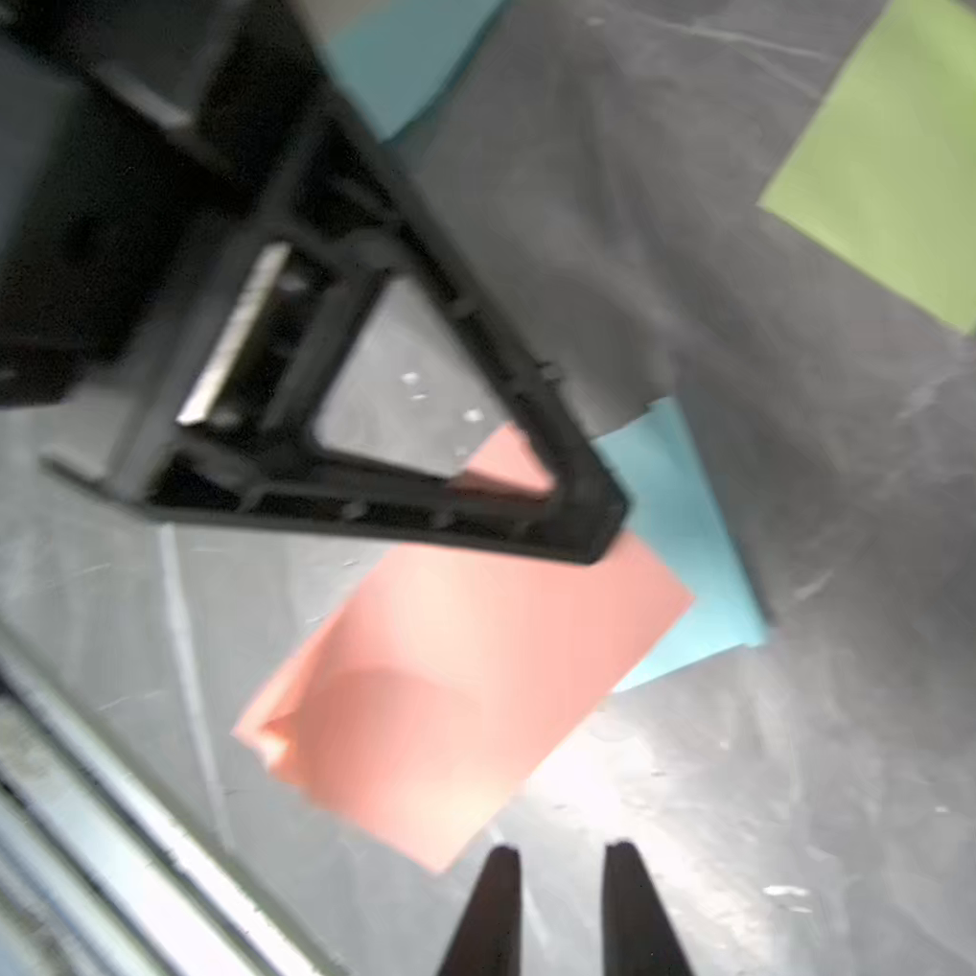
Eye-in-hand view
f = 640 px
Operator: To get the green square straight ahead of the gripper, up or down in its camera view?
Robot: Up, in the camera frame.
Operator: What's the approach-axis offset to the pink page at pixel (471, 653) from the fingertips? Measure in millimeters.
Robot: Looks like 38 millimeters.
Operator: Do I correct left or right to get aligned with the green square?
Robot: Confirmed: right.
Operator: The pink page at pixel (471, 653) left of the gripper? Write 1 for yes and 0 for no.
Robot: 1
Operator: Along the viewing direction, how far away is the green square? Measure in millimeters.
Robot: 195 millimeters.
